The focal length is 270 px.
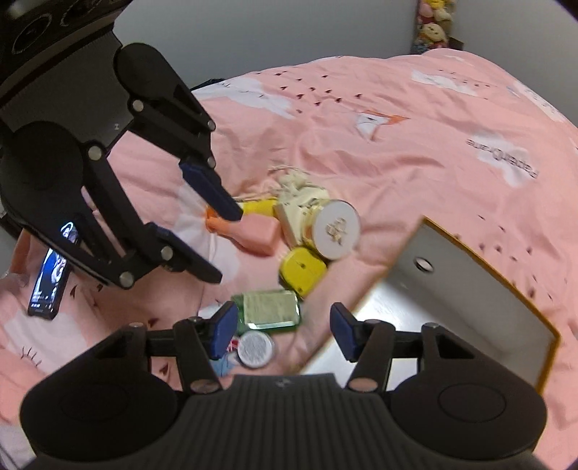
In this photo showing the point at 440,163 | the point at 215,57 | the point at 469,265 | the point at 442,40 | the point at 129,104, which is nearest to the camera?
the point at 129,104

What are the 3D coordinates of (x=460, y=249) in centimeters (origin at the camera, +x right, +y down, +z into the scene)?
(15.8, 0.6, 21.1)

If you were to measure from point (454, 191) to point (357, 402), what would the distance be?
14.89 inches

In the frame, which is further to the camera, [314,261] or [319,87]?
[319,87]

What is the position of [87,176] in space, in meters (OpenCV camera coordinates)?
(-0.094, -0.031, 0.101)

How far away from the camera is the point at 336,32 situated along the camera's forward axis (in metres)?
1.193

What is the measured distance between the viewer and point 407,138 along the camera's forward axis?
415 mm

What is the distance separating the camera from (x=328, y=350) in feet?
0.894

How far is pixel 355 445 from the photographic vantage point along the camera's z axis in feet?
0.116

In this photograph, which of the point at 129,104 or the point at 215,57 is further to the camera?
the point at 215,57

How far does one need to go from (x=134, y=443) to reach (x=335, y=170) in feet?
1.299

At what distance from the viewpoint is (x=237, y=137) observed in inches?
13.71

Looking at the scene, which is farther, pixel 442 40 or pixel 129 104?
pixel 442 40

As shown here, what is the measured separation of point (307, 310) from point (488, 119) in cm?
54.5

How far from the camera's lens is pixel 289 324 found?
0.929 feet

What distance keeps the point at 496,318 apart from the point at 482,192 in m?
0.241

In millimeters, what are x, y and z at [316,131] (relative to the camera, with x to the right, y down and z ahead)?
(52, -188, 430)

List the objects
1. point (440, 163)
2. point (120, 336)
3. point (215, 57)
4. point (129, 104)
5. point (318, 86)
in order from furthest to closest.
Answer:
1. point (215, 57)
2. point (318, 86)
3. point (440, 163)
4. point (129, 104)
5. point (120, 336)

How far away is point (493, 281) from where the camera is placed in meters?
0.199

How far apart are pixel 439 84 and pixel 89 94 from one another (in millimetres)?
729

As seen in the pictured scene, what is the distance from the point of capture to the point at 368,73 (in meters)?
0.550

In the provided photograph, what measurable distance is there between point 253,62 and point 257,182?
1106 millimetres

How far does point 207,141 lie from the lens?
0.172 metres
